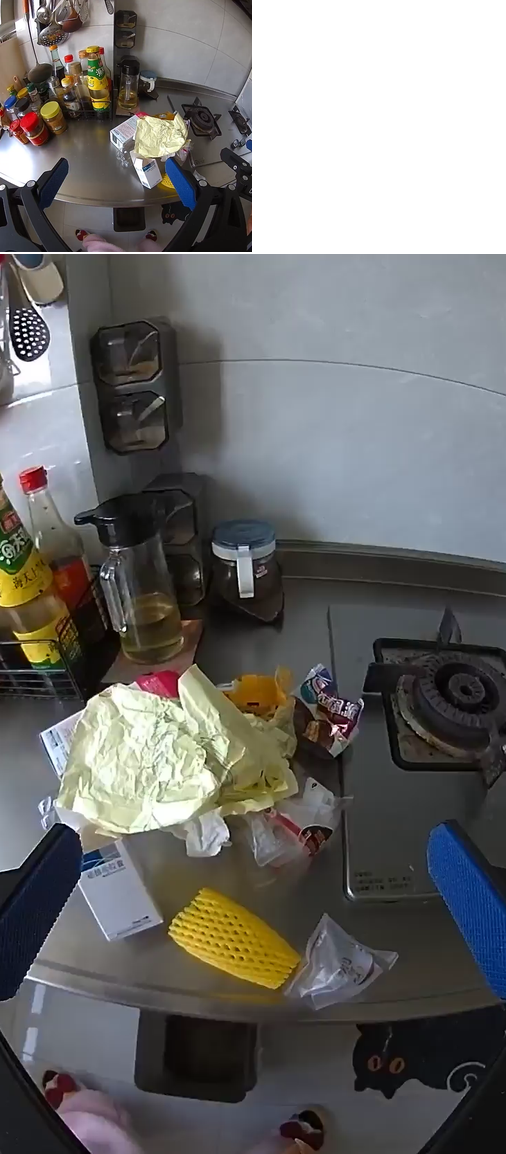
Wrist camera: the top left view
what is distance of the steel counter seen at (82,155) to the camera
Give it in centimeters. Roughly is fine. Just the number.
36
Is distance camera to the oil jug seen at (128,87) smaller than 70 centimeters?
Yes.
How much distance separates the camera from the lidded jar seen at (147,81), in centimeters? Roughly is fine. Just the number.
52
